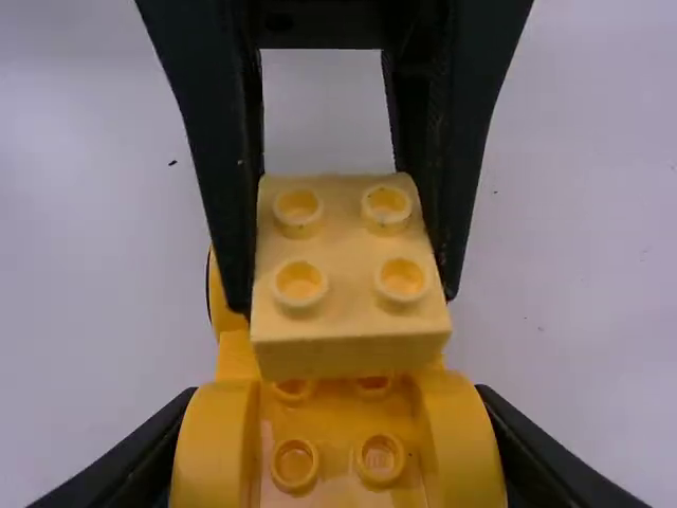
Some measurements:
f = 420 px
check: width of the yellow block located at (349, 302) < 80 millimetres?
Yes
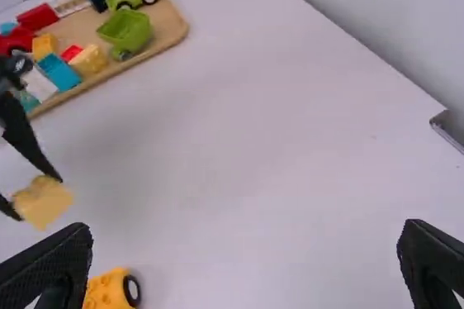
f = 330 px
check: width of the green wheeled vehicle located at (127, 30) < 34 millimetres?
No
